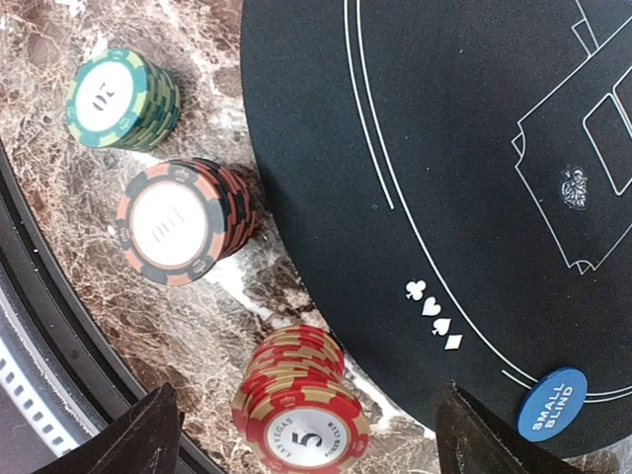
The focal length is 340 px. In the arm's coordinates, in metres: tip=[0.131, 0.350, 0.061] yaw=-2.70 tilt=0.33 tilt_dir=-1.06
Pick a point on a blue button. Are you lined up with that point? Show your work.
Blue button: pixel (554, 402)
Going straight down, the gripper lands at: (308, 409)
Offset right in the image ≈ 0.133 m
Offset up in the image ≈ -0.044 m, after correcting for the viewing angle (in raw pixels, the point is above the landing spot)
Image right, in the arm's axes = (cos(yaw), sin(yaw)) = (cos(-2.70), sin(-2.70)) = (-0.904, -0.427)
Image up, in the arm's axes = (-sin(yaw), cos(yaw)) = (0.427, -0.904)
Move = offset right × image right + offset up × image up = 0.133 × (-0.904, -0.427) + (-0.044) × (0.427, -0.904) = (-0.139, -0.017) m
Target = tip + move = (0.131, 0.350) + (-0.139, -0.017) = (-0.008, 0.333) m
Distance to move = √((-0.139)² + (-0.017)²) = 0.140 m
Lined up (within 0.02 m)? 0.140 ≥ 0.02, so no
